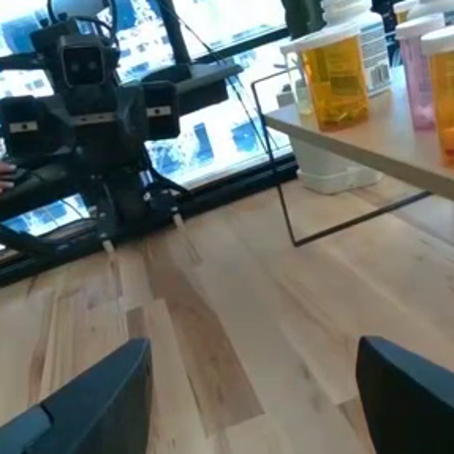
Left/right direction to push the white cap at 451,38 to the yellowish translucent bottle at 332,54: left.
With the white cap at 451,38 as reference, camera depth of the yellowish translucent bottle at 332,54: farther.
